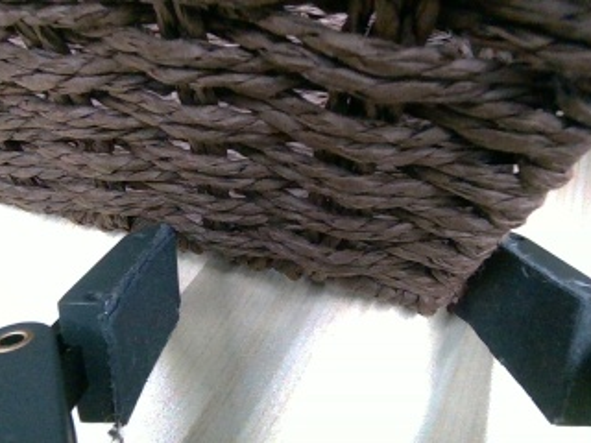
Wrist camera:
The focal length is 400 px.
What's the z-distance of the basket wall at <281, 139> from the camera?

Approximately 6.6 cm

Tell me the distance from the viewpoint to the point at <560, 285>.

Approximately 6.4 cm

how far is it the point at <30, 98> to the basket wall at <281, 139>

Approximately 4.8 cm

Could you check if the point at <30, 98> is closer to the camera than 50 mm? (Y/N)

N

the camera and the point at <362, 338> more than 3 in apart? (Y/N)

Y

